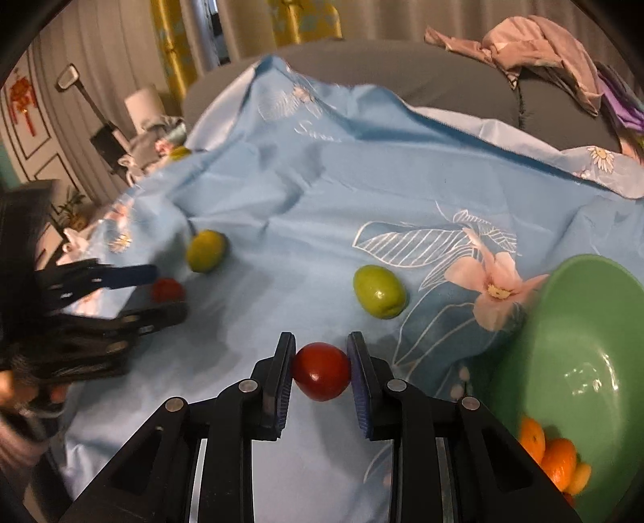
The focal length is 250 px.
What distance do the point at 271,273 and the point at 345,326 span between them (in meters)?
0.086

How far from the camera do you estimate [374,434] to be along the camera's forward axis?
0.065 m

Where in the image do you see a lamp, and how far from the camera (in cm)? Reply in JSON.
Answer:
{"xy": [141, 105], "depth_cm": 65.7}

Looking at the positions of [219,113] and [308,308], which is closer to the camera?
[308,308]

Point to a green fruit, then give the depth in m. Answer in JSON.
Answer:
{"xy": [378, 292], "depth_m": 0.166}

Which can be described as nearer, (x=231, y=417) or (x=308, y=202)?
(x=231, y=417)

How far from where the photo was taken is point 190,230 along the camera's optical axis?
0.246 metres

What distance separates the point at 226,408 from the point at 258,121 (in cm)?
46.9

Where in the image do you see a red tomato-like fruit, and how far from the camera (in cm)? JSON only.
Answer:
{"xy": [321, 371], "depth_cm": 10.3}

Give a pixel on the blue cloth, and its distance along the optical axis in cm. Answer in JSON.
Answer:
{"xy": [282, 201], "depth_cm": 25.2}

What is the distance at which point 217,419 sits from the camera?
0.197 ft

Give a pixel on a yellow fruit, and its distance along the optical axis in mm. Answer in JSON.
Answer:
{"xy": [206, 250], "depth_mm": 221}

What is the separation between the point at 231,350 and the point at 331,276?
4.02 inches

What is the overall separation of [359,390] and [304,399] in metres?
0.081

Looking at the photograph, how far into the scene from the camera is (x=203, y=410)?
0.222ft

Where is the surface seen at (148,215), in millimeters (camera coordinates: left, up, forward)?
(275, 97, 317)

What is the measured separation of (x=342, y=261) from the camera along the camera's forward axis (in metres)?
0.205

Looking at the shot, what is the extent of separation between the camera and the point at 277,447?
131 mm

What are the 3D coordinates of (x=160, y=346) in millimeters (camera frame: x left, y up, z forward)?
(149, -66, 188)

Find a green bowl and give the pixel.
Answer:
(572, 362)

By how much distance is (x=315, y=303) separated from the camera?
197 millimetres

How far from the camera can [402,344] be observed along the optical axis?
16.2 cm

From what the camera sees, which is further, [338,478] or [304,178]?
[304,178]
